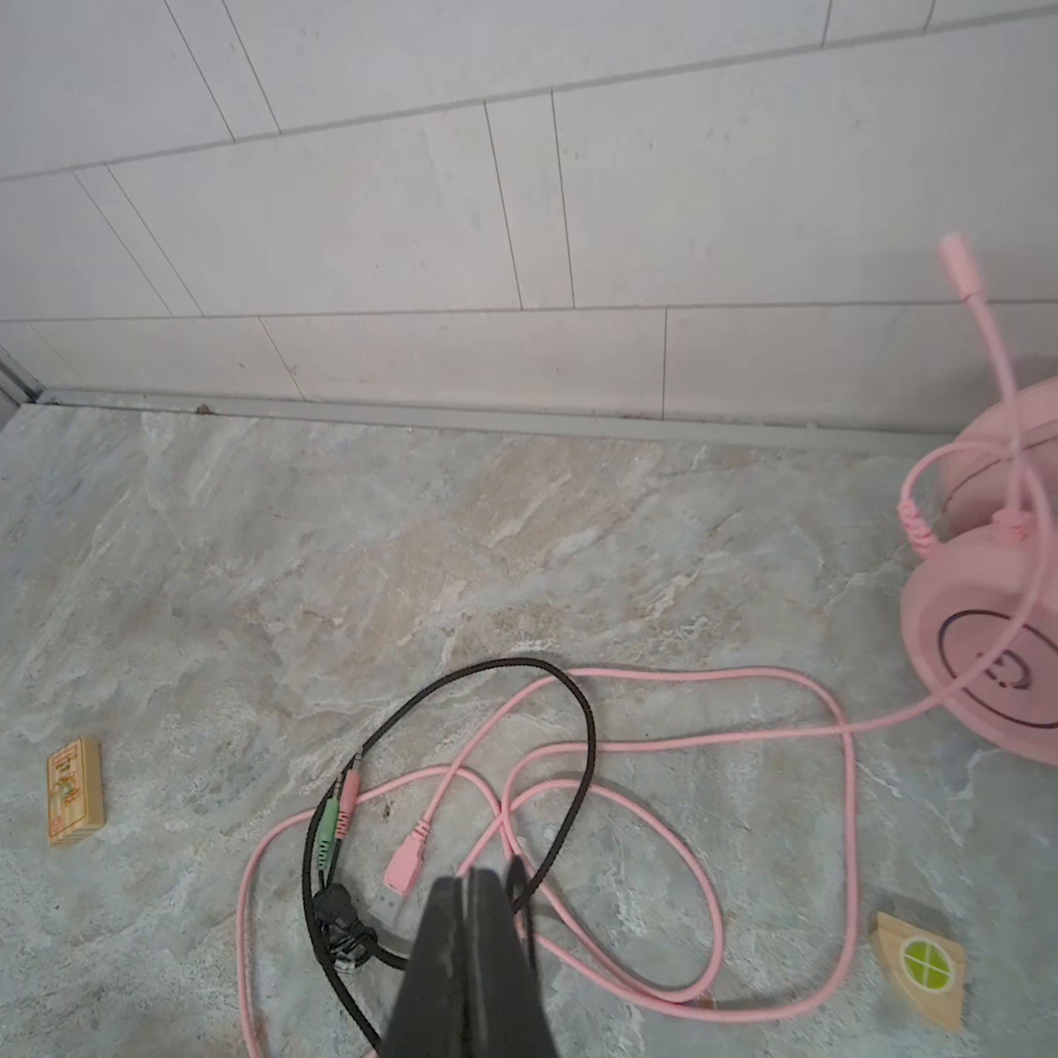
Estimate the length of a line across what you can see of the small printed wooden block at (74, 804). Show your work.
Real size ~ 6.1 cm
Endpoints: (71, 742), (77, 841)
Size in pixels = sqrt((77 - 71)**2 + (841 - 742)**2) = 99 px
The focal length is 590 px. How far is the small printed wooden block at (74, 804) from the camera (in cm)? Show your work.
Distance from the camera = focal length * real size / size in pixels = 590 * 6.1 / 99 = 36.4 cm
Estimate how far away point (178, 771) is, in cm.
39.0
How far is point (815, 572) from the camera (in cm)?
34.5
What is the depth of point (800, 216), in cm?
31.7
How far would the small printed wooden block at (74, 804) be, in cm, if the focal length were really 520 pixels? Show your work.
Distance from the camera = focal length * real size / size in pixels = 520 * 6.1 / 99 = 32.0 cm
